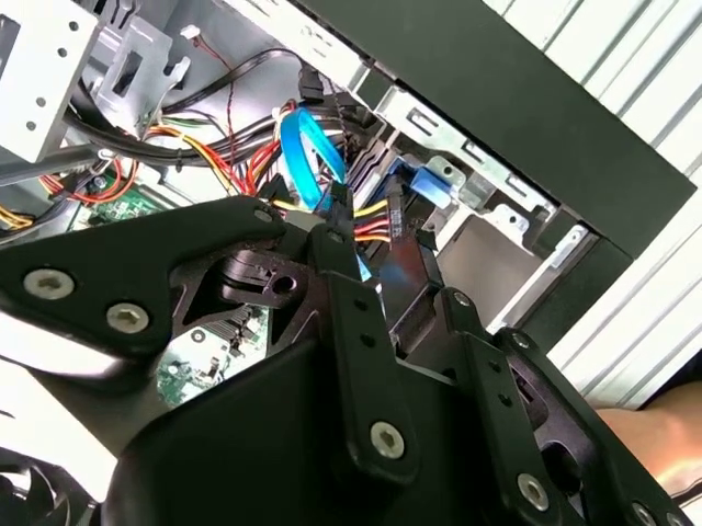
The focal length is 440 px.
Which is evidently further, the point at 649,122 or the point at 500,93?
the point at 649,122

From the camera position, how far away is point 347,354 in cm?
7.6

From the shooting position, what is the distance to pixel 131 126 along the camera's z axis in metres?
0.264

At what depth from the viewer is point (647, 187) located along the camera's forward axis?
0.555 ft

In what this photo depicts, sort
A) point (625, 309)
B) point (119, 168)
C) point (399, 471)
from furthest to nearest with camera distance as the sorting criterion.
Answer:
point (625, 309), point (119, 168), point (399, 471)

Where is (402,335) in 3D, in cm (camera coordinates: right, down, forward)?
(1.6, 2.2, 12.9)

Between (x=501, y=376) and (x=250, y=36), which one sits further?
(x=250, y=36)

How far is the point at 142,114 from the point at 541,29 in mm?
282

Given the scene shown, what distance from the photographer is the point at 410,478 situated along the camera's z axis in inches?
2.41

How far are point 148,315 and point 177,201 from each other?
0.953ft

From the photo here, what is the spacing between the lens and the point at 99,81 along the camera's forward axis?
0.284 meters

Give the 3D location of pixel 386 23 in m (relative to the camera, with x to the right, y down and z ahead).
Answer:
(0.013, -0.081, 0.146)

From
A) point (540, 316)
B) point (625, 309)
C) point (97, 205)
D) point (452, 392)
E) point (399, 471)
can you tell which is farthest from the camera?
point (625, 309)

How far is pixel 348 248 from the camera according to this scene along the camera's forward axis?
0.382 ft

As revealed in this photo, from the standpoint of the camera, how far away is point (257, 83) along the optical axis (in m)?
0.310

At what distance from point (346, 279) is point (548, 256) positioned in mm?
123

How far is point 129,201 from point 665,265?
1.464 feet

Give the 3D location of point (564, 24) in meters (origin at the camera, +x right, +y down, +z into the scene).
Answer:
(0.156, -0.172, 0.312)

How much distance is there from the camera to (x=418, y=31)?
0.148m

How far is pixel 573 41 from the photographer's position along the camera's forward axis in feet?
1.036

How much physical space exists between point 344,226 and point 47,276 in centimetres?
7.8

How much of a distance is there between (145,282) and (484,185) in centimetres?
15.2

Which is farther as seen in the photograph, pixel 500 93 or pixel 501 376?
pixel 500 93
